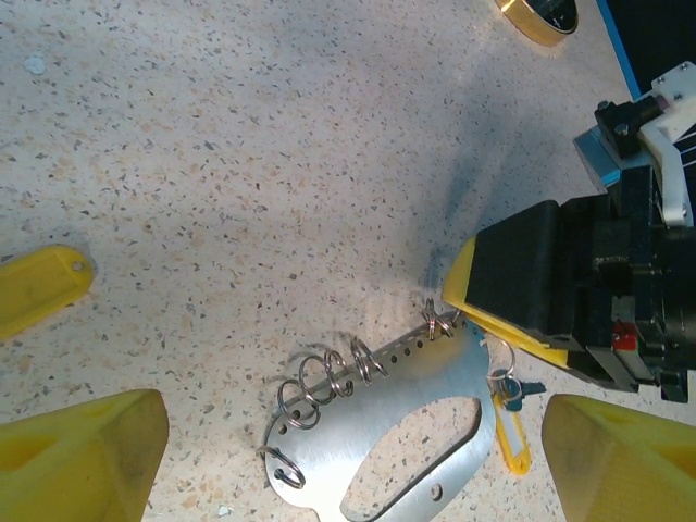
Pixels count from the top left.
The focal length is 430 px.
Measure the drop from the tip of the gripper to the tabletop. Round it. about 10 centimetres
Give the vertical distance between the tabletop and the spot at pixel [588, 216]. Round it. about 10 centimetres
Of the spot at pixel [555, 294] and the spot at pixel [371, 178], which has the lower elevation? the spot at pixel [371, 178]
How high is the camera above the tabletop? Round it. about 18 centimetres
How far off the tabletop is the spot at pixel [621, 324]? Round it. about 11 centimetres
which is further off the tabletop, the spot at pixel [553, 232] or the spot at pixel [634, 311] the spot at pixel [634, 311]
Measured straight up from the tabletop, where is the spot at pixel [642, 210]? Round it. about 12 centimetres
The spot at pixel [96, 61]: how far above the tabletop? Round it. about 0 centimetres
